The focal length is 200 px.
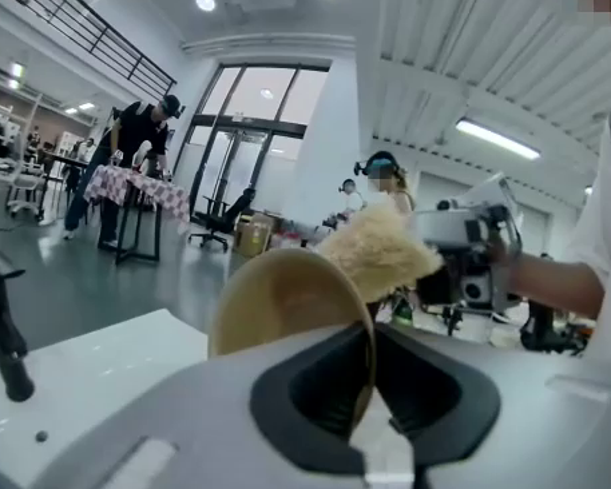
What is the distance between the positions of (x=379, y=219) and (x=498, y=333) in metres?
3.128

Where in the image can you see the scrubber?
(379, 254)

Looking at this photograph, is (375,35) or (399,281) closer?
(399,281)

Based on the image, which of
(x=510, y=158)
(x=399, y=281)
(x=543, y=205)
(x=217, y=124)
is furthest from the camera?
(x=217, y=124)

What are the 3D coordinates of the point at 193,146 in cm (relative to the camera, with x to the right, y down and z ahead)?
(-299.4, -239.5, 478.9)

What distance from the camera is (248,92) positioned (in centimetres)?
445.2

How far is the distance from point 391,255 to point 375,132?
12.565ft

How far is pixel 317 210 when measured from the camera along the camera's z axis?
374.7 centimetres

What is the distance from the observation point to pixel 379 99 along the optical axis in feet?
7.202

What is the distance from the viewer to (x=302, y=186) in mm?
3804

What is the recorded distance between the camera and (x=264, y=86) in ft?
14.232

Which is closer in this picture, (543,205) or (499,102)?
(499,102)

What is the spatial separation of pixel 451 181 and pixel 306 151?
9.621ft

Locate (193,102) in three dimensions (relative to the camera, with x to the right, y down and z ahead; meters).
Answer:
(-3.150, -3.534, 4.489)

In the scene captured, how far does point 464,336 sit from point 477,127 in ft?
8.702

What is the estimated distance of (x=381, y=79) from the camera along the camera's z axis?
164.8cm

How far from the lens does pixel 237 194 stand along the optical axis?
459.7cm

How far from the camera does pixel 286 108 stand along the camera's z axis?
13.783 feet

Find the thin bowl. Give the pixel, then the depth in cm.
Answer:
(281, 302), 14.6 cm
